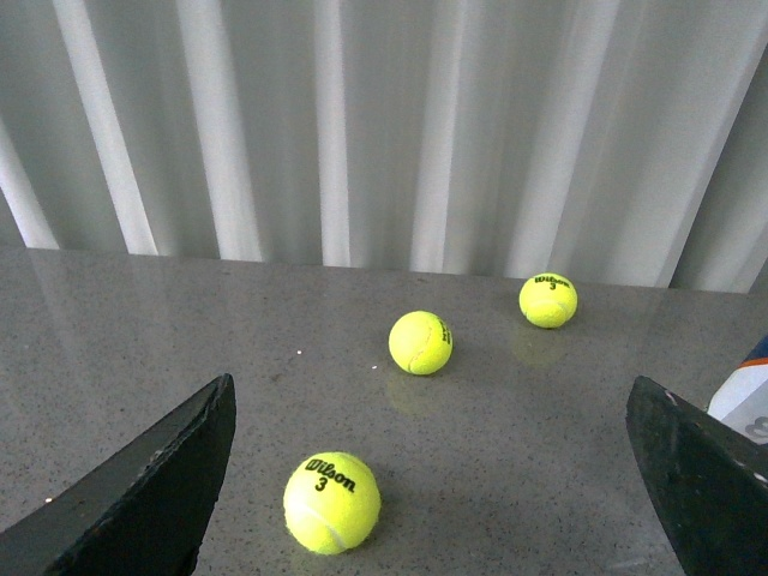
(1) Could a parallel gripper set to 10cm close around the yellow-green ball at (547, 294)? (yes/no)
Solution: Yes.
